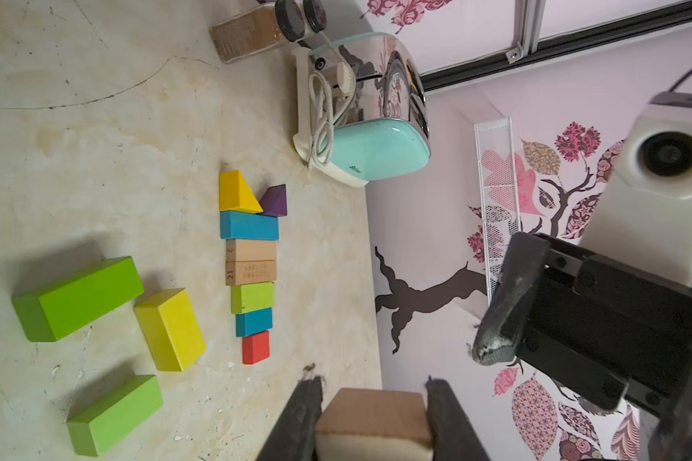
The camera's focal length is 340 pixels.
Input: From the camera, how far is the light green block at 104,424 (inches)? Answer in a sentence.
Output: The estimated depth of the light green block at 104,424 from the camera is 9.1 inches.
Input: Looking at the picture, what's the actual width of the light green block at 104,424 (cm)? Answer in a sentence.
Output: The span of the light green block at 104,424 from edge to edge is 3.1 centimeters.
